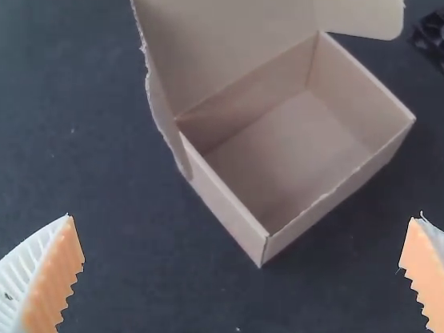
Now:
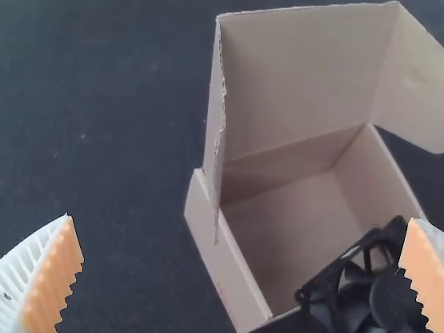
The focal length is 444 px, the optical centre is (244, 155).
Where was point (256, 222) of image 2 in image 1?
[247, 155]
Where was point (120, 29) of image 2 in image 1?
[80, 27]
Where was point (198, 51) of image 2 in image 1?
hidden
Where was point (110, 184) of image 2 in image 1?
[107, 164]
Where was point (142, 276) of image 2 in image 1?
[155, 237]
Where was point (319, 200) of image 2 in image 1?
[303, 117]
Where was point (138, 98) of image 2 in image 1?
[111, 80]
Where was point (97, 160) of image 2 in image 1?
[90, 147]
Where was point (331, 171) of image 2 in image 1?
[308, 88]
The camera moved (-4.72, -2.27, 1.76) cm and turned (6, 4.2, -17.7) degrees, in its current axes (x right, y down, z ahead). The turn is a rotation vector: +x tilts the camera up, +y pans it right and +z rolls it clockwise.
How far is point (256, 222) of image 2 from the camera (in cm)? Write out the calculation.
Same point in image 1: (247, 155)
Lens distortion: small
Without the rotation = (247, 155) rotated by (-6, -4.2, 17.7) degrees = (208, 197)
Disparity in x = 208 − 256 = -48 px
Pixels from centre = 208 − 244 = -36 px
Depth = (focal length × move right − pixels from centre × move ahead) / disparity = (444 × (-4.72) − (-36) × 1.76) / (-48) = (-2095.68 − (-63.36)) / (-48) = -2032.32 / (-48) = 42.3 cm
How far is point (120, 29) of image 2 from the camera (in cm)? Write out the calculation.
Same point in image 1: (80, 27)
Lens distortion: too large to triangulate
Estimated depth ≈ 51.5 cm
